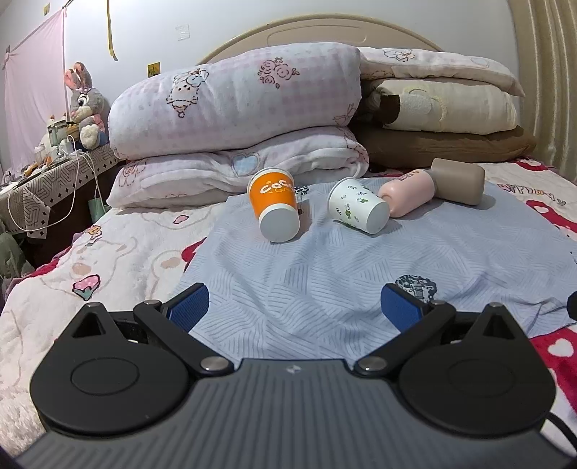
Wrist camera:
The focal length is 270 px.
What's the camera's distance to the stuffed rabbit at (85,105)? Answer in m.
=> 0.939 m
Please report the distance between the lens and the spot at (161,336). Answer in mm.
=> 72 mm
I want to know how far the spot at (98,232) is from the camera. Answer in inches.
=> 20.9 in
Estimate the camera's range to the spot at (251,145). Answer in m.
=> 0.605 m
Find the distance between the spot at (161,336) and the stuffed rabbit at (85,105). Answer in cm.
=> 145.3 cm
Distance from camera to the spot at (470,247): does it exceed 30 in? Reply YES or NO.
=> NO
